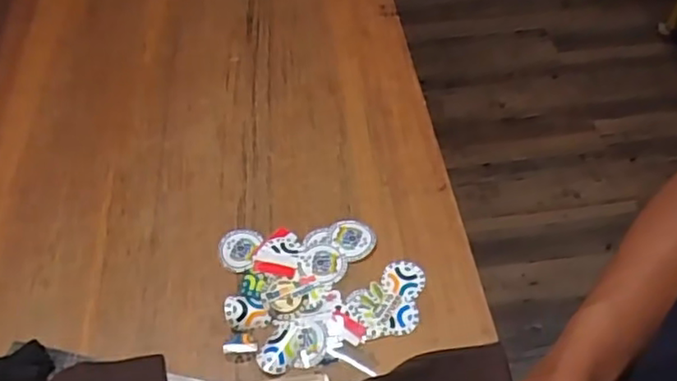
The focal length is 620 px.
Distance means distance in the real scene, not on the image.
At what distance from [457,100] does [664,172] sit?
0.651 meters

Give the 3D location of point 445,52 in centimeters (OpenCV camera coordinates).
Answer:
(37.1, -47.7, 210.9)

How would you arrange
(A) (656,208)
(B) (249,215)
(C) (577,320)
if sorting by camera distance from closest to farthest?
(C) (577,320), (A) (656,208), (B) (249,215)

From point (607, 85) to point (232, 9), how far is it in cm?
145.8

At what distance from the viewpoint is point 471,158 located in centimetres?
186.6

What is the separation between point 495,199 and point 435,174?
0.938 meters

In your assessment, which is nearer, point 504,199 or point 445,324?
point 445,324

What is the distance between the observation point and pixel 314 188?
2.870ft

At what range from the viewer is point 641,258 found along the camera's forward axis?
41.7 centimetres

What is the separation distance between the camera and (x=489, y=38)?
217.2cm

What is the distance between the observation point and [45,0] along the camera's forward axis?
1.161m

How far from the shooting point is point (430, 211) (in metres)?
0.852

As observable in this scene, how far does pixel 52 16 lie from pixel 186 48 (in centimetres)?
27.2

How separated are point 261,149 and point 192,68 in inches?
8.17

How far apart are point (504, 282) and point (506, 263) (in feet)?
0.166

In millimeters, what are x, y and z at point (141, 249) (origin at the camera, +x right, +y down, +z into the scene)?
(-256, 75, 825)

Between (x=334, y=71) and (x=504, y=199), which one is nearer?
(x=334, y=71)

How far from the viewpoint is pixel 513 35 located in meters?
2.213

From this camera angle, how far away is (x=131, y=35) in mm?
1037

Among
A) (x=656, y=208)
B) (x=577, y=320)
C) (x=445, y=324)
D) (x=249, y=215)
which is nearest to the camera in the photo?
(x=577, y=320)

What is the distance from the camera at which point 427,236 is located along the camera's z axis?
827mm

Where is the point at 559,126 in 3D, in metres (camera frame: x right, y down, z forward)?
(0.704, -0.205, 1.959)

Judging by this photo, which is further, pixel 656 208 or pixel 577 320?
pixel 656 208
